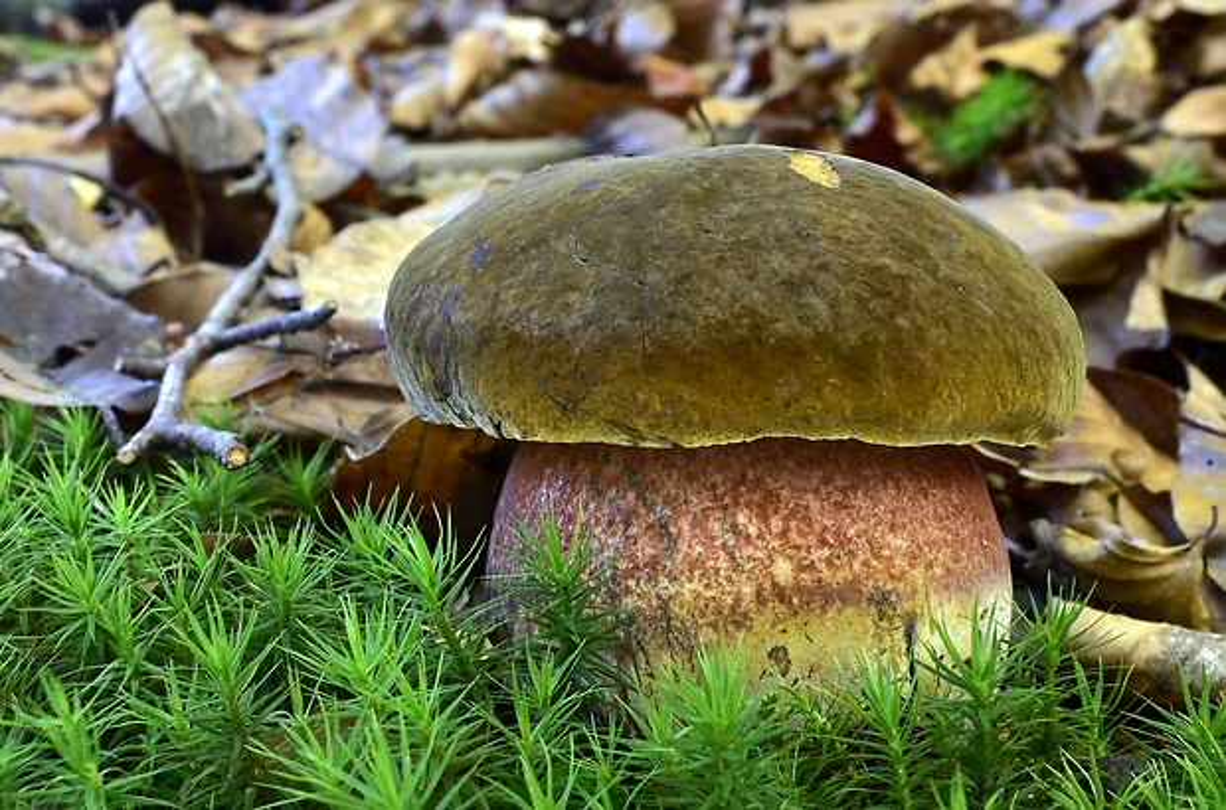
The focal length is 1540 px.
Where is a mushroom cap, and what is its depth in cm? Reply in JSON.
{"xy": [730, 307], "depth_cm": 21.0}
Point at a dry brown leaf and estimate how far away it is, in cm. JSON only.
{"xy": [546, 103], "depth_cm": 45.1}
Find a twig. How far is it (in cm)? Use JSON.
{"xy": [226, 317], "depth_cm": 30.9}
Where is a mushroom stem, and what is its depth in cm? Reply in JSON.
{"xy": [770, 546], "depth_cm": 22.7}
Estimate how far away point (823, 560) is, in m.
0.226
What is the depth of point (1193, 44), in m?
0.435
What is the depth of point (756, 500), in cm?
22.9
